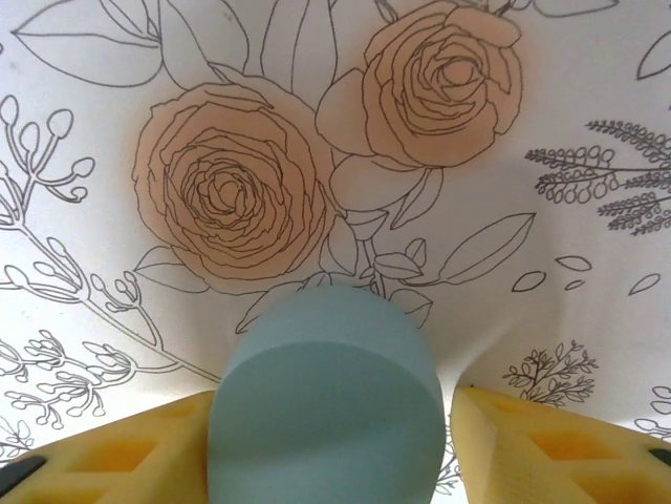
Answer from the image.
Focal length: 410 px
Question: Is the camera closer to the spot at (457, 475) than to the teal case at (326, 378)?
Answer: no

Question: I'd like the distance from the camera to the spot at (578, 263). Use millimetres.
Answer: Close to 77 millimetres.

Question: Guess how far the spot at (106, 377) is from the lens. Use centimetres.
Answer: 9.8 centimetres from the camera.

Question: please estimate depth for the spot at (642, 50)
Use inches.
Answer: About 2.5 inches.

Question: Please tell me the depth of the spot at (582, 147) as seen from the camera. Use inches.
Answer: Approximately 2.7 inches.

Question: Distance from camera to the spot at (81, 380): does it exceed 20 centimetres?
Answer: no

